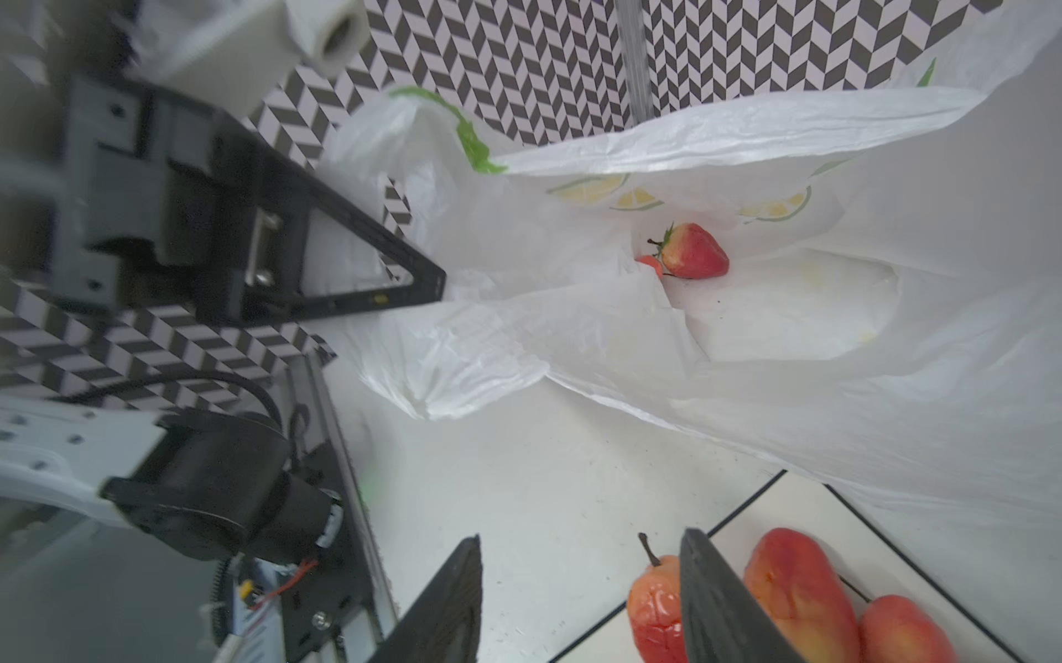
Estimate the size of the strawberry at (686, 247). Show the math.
Actual size ≈ 6.2 cm
Edges: (672, 225), (706, 278)
Apparent size = √((706 - 672)² + (278 - 225)²) = 63 px
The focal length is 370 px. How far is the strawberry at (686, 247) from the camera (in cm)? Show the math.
Depth = focal length × actual size / apparent size = 370 × 6.2 / 63 = 36.4 cm
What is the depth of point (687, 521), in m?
0.265
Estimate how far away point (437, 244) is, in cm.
18.7
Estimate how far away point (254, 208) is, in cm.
13.6
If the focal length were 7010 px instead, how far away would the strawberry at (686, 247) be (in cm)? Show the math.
Depth = focal length × actual size / apparent size = 7010 × 6.2 / 63 = 689.9 cm
